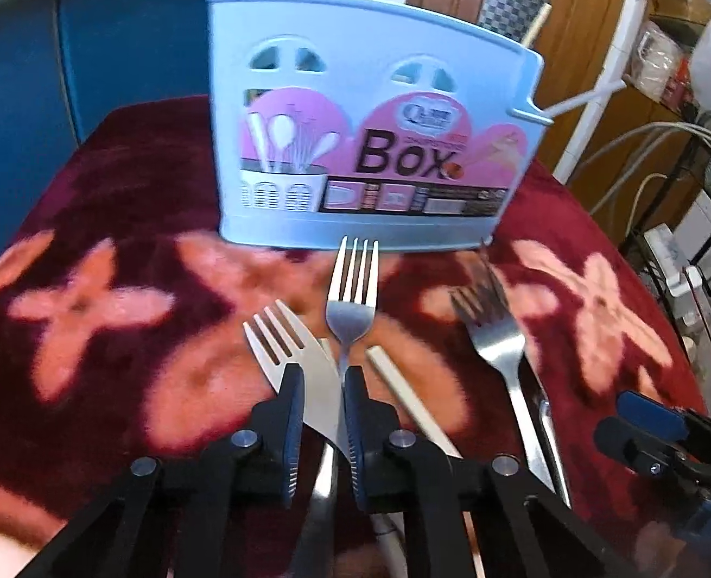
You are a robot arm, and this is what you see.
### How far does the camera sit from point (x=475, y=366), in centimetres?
15.5

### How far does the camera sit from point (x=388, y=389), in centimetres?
13.8

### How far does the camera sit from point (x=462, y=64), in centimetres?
12.2

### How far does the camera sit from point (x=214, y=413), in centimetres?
11.8

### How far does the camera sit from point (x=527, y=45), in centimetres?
15.9

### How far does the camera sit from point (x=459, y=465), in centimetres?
7.4

